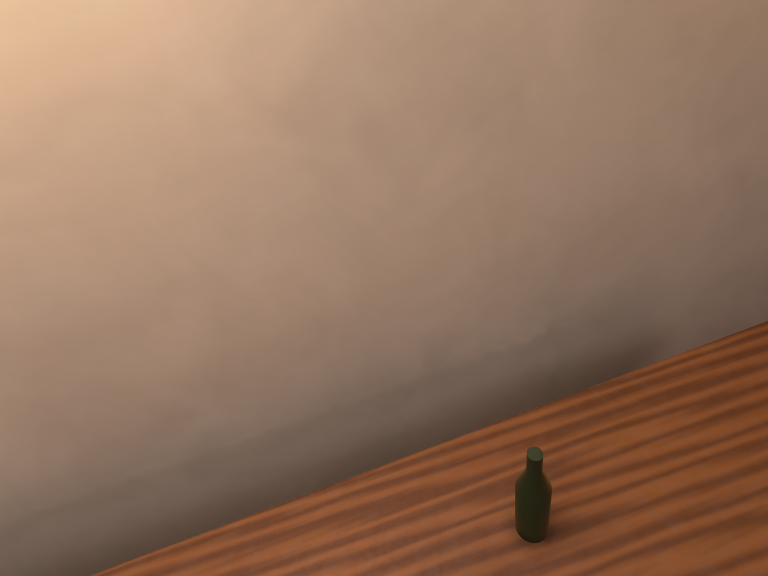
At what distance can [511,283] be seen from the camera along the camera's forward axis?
61.84 inches

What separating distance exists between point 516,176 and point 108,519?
1.82 meters

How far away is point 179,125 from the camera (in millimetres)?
1017

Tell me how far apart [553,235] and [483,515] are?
89.4cm

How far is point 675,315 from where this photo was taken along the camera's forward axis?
1951mm

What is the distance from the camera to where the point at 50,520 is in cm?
153.9

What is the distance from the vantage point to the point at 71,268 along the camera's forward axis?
1.11 metres

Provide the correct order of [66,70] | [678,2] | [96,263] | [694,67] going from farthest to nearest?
[694,67] → [678,2] → [96,263] → [66,70]

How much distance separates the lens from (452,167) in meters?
1.27

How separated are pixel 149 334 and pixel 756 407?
66.23 inches

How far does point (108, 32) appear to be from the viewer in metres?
0.89

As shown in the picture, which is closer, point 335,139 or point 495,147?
point 335,139

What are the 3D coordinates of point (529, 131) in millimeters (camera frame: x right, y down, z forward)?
(411, -442, 1278)

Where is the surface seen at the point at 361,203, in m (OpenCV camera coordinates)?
(-0.062, -0.233, 1.247)

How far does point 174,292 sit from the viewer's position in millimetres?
1227

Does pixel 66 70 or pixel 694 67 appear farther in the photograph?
pixel 694 67

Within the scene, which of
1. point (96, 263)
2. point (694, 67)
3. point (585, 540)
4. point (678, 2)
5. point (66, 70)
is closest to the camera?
point (66, 70)

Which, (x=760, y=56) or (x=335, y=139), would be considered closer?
(x=335, y=139)

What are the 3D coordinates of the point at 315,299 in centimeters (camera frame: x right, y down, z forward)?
(-20.8, 3.5, 137.1)

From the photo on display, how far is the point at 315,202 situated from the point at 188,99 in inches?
14.77

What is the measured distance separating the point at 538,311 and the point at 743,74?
0.96 m

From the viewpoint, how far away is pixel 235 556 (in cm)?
114.2

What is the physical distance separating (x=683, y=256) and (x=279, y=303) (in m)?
1.54
